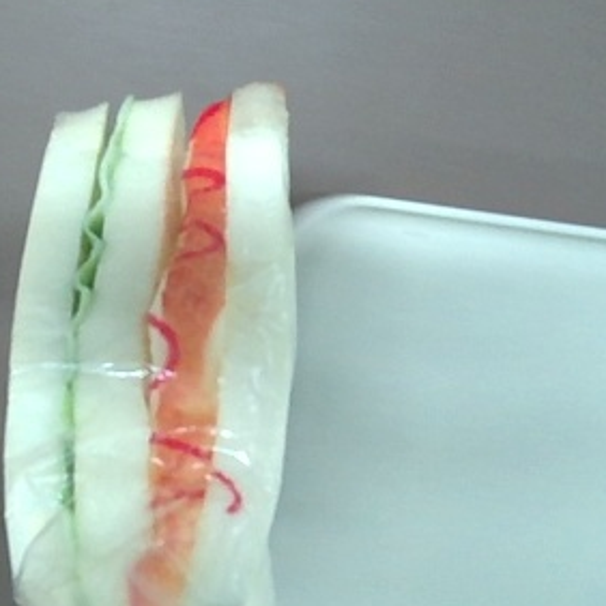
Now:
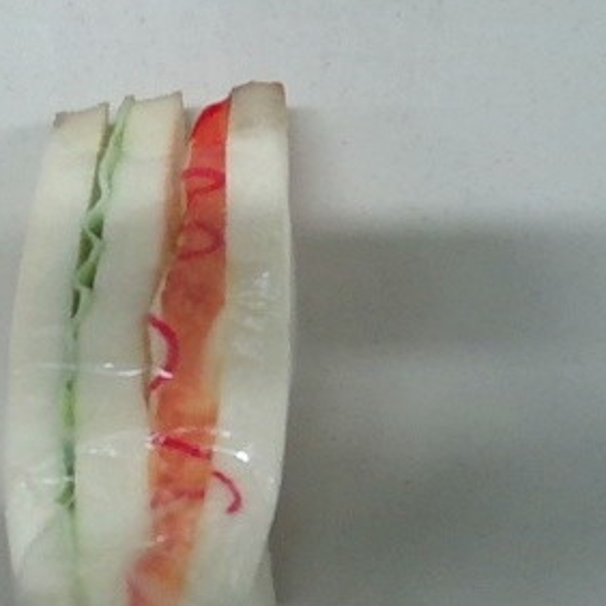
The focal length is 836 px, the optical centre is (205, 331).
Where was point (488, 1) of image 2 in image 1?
out of view
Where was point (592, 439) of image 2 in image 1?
out of view
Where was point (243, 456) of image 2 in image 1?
moved
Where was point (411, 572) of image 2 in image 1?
out of view
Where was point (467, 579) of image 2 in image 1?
out of view
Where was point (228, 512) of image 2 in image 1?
moved
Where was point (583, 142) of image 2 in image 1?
out of view
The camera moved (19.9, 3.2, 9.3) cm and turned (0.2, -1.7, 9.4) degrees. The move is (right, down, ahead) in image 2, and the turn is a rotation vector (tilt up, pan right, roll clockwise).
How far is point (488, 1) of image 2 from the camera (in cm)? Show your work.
Match in image 1: out of view, so can't triangulate
Depth ≈ 18.5 cm
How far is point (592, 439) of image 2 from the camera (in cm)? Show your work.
Match in image 1: out of view, so can't triangulate
Depth ≈ 21.0 cm
